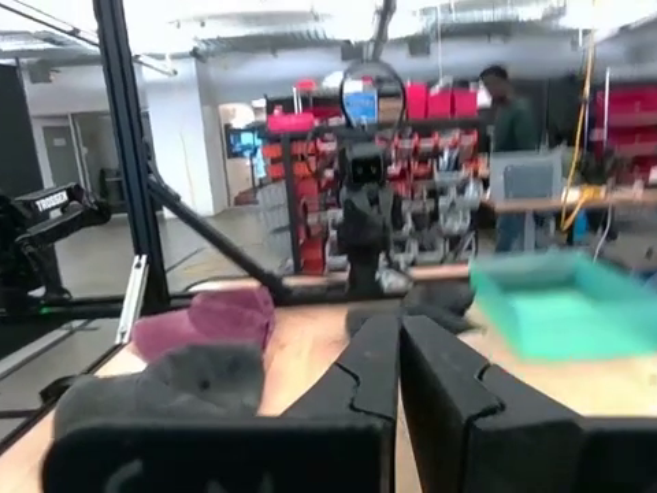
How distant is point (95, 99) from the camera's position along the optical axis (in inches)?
178.16

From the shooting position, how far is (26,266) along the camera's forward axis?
2.622ft

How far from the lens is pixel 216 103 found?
4.86 meters

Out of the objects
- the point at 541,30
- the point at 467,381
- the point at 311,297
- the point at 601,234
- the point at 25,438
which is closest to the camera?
the point at 467,381

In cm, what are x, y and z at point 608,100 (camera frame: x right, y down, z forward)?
(242.4, -126.4, 374.1)

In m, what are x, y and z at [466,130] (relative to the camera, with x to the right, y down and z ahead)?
(0.683, -0.572, 2.191)

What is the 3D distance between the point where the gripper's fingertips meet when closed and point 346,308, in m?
0.65

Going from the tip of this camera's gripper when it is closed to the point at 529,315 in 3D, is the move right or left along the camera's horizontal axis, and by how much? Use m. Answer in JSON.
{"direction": "right", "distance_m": 0.213}

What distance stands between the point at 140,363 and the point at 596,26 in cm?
508.5

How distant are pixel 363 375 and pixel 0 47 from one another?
524.9cm

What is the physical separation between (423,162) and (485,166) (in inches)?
13.10

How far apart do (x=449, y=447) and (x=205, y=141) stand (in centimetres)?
516.2

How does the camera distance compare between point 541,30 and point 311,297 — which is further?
point 541,30

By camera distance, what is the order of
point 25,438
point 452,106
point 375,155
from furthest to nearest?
point 452,106, point 375,155, point 25,438

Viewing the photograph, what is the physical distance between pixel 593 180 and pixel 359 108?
134.4 cm

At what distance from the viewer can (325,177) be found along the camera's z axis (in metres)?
2.51

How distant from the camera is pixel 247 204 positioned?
16.532 feet

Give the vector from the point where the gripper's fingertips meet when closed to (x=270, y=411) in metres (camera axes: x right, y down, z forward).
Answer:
(-0.077, 0.152, 0.361)

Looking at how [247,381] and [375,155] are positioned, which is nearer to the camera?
[247,381]

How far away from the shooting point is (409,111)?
7.290ft

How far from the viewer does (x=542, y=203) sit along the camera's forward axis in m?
2.16

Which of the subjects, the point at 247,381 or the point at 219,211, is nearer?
the point at 247,381

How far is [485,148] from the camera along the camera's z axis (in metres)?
2.26

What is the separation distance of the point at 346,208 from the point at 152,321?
31.5 cm

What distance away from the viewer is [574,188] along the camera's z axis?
7.465 feet

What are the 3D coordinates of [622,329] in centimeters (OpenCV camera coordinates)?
(34.0, 9.6, 49.7)

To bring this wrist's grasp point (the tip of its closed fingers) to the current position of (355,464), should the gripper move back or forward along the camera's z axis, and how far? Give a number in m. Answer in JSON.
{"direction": "back", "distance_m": 0.071}
